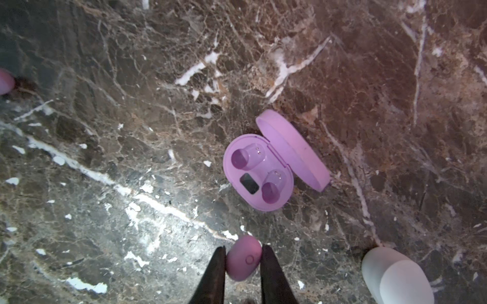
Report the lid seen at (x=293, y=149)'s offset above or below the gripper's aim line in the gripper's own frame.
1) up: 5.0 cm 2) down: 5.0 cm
1

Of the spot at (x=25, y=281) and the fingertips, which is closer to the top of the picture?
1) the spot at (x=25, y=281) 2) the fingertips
2

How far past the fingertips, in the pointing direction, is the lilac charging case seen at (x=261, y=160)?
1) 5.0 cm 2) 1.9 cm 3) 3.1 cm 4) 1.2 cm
1

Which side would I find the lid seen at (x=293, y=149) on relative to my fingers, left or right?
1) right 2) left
1

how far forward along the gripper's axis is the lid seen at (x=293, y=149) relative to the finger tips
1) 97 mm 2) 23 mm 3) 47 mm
2

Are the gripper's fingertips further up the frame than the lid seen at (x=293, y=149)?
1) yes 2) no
2

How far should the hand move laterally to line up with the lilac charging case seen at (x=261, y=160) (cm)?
Right: 1.6 cm

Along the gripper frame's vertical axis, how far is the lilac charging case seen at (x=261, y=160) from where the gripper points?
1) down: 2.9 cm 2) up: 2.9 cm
2

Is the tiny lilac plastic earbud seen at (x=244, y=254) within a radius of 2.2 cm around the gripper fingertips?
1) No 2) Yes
2

